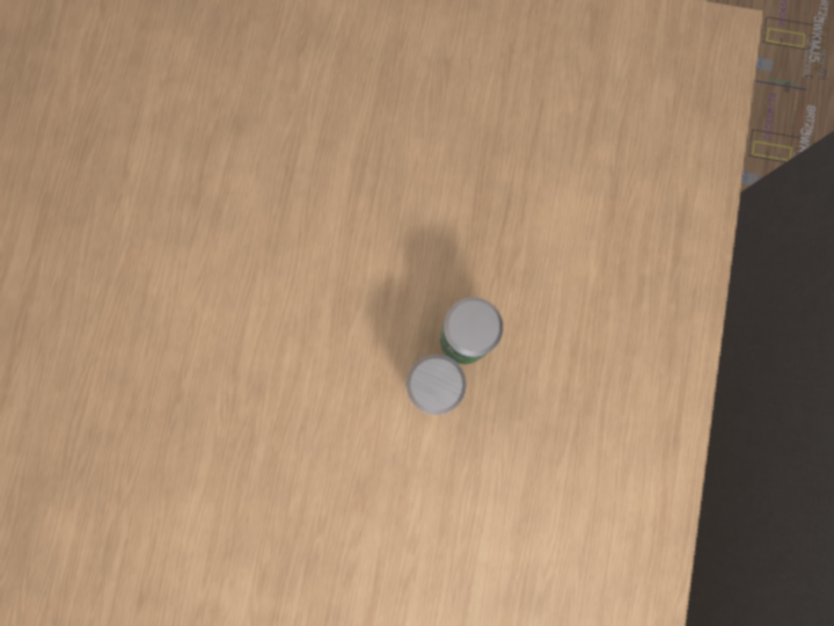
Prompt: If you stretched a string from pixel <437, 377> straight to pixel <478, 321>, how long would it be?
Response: 6 cm

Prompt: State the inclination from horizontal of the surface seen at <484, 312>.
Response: 1°

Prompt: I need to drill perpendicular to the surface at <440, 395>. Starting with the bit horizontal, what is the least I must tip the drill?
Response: 90°

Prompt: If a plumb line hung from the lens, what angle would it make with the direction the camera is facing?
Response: 7°

